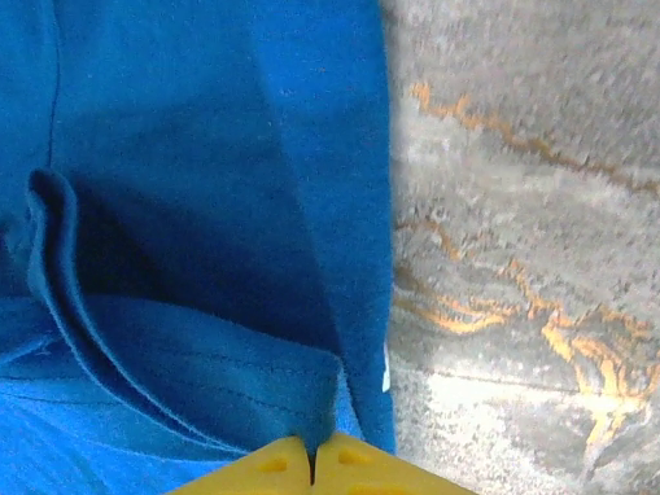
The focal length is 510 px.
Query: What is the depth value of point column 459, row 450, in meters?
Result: 0.149
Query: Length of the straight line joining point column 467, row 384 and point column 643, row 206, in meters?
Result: 0.063
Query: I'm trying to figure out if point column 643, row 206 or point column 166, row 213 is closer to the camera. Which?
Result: point column 643, row 206
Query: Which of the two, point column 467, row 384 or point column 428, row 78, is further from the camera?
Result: point column 467, row 384
